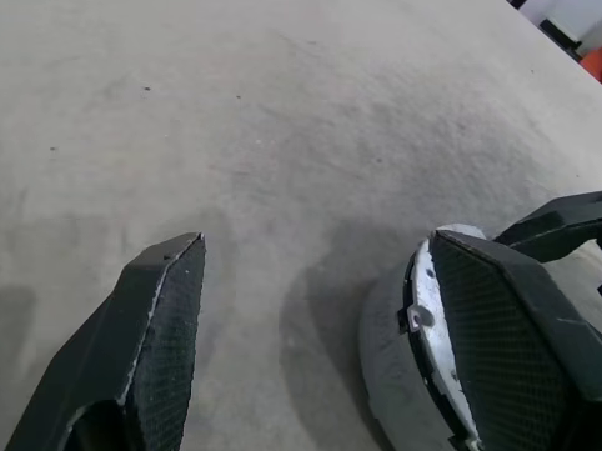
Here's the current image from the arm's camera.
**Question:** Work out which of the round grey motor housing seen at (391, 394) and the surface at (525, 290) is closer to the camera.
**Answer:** The surface at (525, 290).

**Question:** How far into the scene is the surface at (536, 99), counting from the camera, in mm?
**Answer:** ~411 mm.

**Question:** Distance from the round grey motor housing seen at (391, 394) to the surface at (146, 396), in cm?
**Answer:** ~9 cm.

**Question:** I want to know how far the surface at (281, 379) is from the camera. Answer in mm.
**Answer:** ~142 mm.

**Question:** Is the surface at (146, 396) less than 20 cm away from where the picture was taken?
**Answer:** Yep.

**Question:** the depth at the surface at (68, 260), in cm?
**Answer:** ~13 cm.

